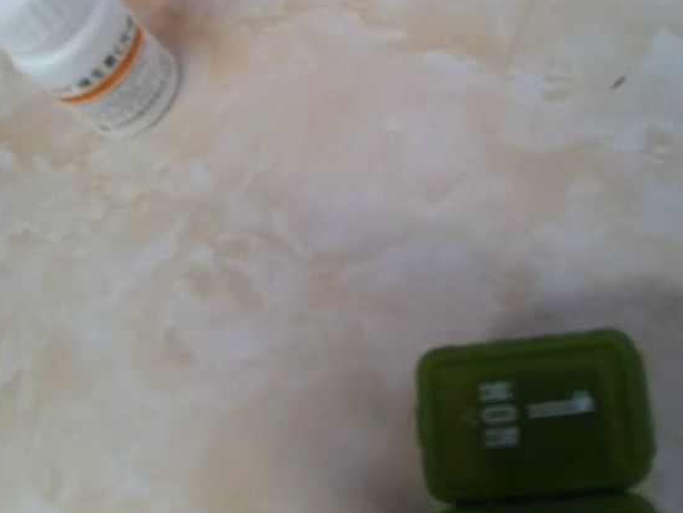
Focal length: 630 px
Q1. So how far away from us is the spot at pixel (x=41, y=414) in this picture? Tell me briefly.
A1. Around 161 mm.

Q2. For the spot at pixel (x=81, y=328) and the spot at pixel (x=504, y=447), whose distance to the camera is larger? Answer in a sentence.
A2. The farther one is the spot at pixel (x=81, y=328).

Q3. Next: the spot at pixel (x=645, y=239) or the spot at pixel (x=528, y=21), which is closer to the camera? Answer in a sentence.
A3. It's the spot at pixel (x=645, y=239).

Q4. How far away from the viewer does the spot at pixel (x=347, y=112) sit? Tell me briefly.
A4. Somewhere near 163 mm.

Q5. Estimate the real-world distance between the spot at pixel (x=347, y=112) and the spot at pixel (x=41, y=414). Tell me briefly.
A5. About 117 mm, straight-line.

